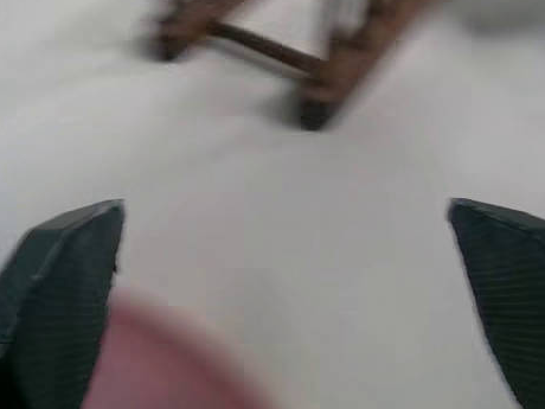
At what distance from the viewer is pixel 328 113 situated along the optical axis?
22.0 centimetres

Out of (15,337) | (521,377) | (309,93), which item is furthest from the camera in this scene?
(309,93)

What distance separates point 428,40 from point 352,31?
0.156 ft

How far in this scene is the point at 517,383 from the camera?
82 millimetres

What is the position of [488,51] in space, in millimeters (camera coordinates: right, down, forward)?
(123, -87, 269)

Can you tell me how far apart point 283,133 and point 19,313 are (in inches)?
6.93

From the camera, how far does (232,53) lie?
26.1 centimetres

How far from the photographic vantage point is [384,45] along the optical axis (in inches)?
9.52

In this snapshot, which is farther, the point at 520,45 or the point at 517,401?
the point at 520,45

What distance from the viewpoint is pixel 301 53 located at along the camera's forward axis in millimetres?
243

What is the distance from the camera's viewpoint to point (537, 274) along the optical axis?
2.97 inches

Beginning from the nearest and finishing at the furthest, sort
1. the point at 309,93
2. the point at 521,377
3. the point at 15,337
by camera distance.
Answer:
the point at 15,337 → the point at 521,377 → the point at 309,93

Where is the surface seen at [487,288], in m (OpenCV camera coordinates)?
(0.040, 0.016, 0.090)

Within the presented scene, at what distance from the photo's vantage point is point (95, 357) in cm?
8.2

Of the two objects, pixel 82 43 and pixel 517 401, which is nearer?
pixel 517 401

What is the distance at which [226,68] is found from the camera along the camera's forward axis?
0.831 ft

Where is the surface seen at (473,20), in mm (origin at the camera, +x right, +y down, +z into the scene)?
(123, -113, 288)

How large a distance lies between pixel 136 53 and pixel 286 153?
4.41 inches

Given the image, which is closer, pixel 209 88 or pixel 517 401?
pixel 517 401

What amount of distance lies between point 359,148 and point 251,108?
0.057 metres

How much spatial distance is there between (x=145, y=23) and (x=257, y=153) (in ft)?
0.424

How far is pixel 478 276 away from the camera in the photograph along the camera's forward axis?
0.308ft
